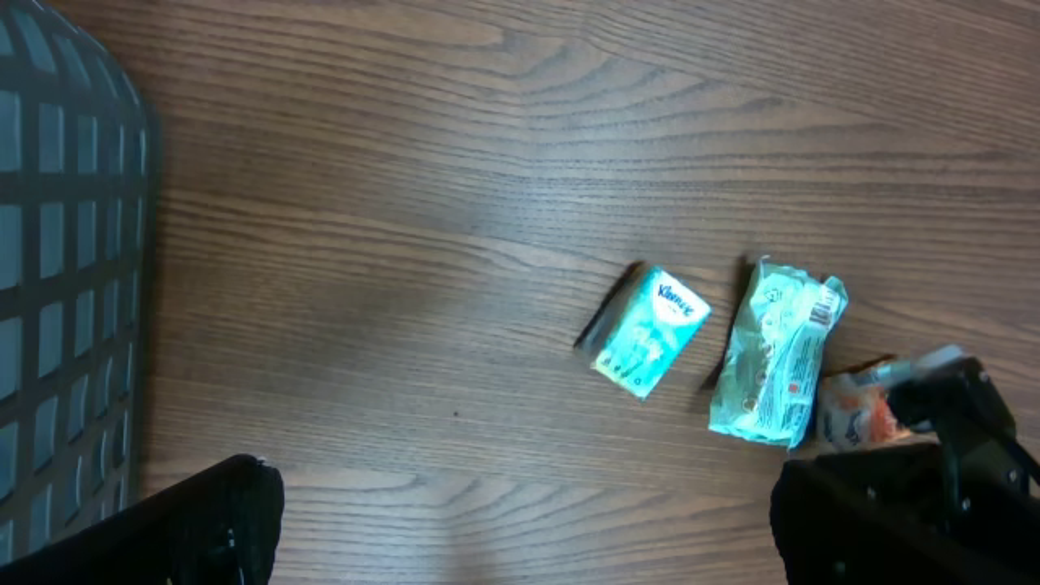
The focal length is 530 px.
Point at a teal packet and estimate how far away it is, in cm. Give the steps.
Position in the image: (652, 316)
Edge pixels: (606, 374), (676, 281)
Size in the image = √((676 − 606)² + (374 − 281)²) = 116 px
True size ≈ 7.2 cm
Distance = focal length × true size / size in the image = 530 × 7.2 / 116 = 32.9 cm
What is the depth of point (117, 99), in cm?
22.5
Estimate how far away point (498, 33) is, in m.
0.308
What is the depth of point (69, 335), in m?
0.201
